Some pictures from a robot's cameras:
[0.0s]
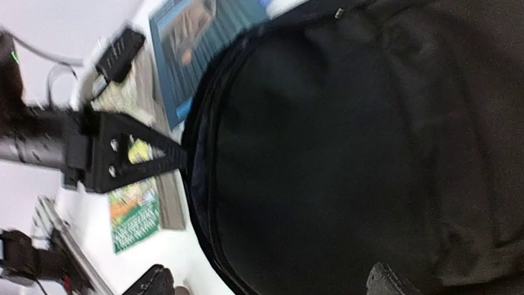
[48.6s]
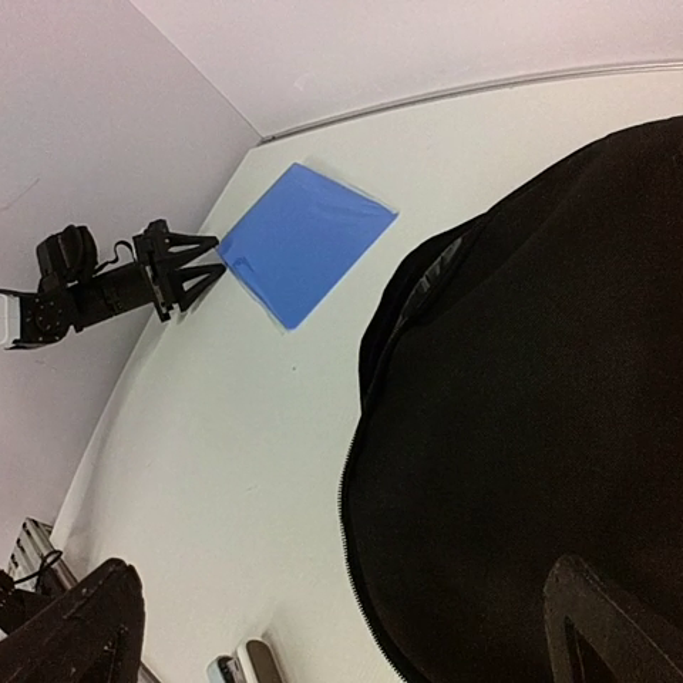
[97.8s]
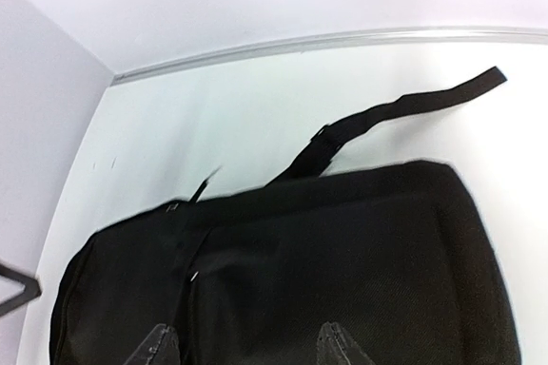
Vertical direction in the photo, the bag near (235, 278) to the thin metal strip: up.
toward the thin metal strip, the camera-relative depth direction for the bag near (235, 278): farther
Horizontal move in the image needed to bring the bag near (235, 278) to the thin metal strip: right.
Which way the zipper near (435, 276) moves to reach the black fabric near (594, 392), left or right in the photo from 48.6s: right.
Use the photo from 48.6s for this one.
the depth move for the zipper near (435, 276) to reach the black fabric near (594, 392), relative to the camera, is closer
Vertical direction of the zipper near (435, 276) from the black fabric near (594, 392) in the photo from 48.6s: up
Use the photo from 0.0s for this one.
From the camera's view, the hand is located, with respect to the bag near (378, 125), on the left.
